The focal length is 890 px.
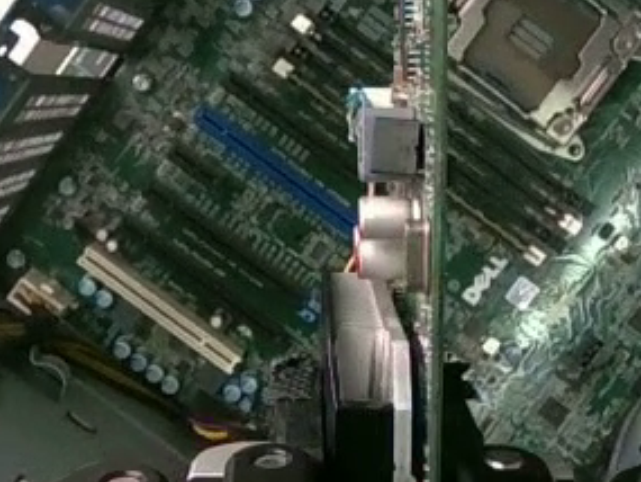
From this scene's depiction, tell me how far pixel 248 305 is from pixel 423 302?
11.07 inches

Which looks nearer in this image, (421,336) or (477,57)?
(421,336)

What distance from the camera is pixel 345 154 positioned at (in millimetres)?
401

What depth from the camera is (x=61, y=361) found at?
0.380 m

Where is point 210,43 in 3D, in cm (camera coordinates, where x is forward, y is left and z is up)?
(39.5, 5.0, 8.9)

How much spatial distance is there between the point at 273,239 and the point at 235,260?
2.0 cm

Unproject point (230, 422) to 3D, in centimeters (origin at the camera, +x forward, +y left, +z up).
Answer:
(38.2, 3.8, -7.5)

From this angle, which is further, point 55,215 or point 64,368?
point 55,215

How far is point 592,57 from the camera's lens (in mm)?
392

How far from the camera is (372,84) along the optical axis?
0.396m

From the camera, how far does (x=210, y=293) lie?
412mm

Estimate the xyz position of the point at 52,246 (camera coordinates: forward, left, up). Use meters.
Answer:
(0.410, 0.123, -0.002)

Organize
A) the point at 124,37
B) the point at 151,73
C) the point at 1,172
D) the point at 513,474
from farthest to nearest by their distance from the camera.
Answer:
the point at 151,73 → the point at 124,37 → the point at 1,172 → the point at 513,474

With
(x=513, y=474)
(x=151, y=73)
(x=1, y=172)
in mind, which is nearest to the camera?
(x=513, y=474)

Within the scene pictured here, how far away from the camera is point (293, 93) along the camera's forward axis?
39.7 cm

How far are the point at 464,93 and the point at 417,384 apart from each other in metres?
0.285

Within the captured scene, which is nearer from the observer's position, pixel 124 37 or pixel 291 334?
pixel 124 37

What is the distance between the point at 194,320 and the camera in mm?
406

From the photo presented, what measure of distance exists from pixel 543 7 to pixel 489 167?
0.076m

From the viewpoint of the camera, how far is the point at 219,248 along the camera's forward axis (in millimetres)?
410

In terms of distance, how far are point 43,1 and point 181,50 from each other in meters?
0.116

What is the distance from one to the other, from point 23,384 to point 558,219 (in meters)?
0.240

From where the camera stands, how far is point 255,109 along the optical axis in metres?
0.392
